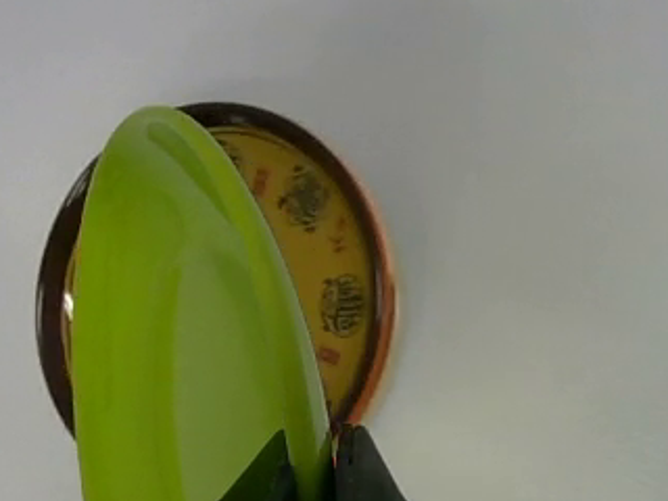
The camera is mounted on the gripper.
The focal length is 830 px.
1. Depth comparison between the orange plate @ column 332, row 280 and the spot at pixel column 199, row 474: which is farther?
The orange plate @ column 332, row 280
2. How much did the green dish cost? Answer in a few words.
Can't tell from the photo.
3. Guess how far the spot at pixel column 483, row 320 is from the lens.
30.5 cm
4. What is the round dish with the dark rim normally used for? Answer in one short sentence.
It is normally used for holding or serving food.
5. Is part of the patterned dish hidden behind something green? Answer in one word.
Yes
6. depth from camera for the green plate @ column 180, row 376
21.1 cm
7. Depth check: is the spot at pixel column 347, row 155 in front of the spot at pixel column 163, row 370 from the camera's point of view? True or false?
False
